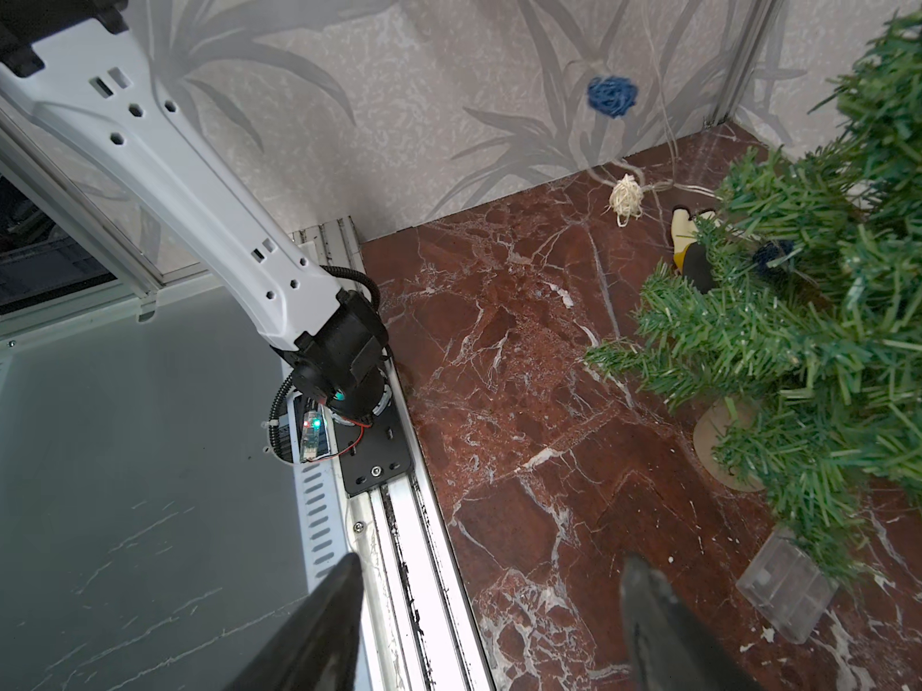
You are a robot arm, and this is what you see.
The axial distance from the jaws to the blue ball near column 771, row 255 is 16.3 cm.
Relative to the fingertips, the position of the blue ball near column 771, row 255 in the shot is higher.
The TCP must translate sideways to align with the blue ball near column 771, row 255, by 16.2 cm right.
